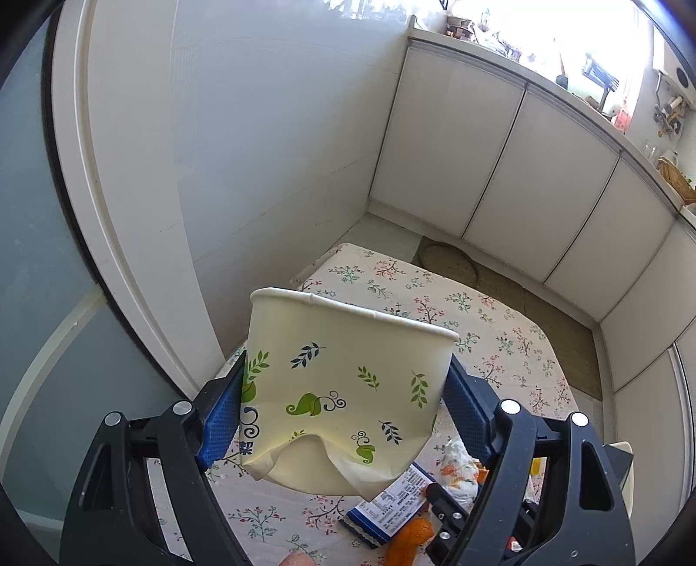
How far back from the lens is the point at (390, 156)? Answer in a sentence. Looking through the camera, the point at (390, 156) is about 0.900m away.
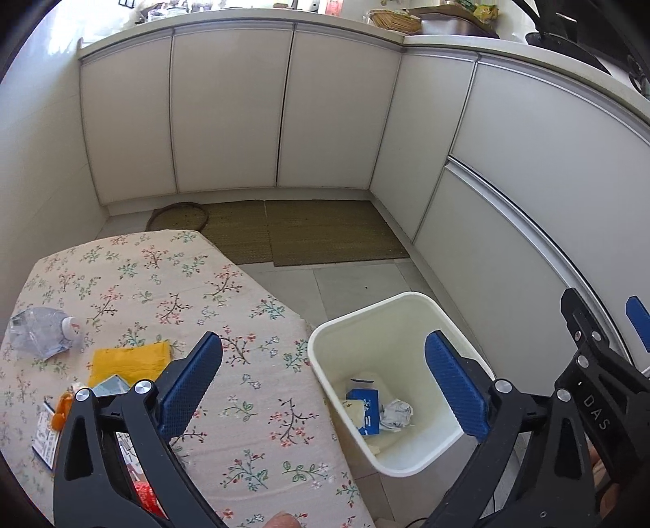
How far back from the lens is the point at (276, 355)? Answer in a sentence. Looking through the camera, the point at (276, 355) is about 0.284m away.
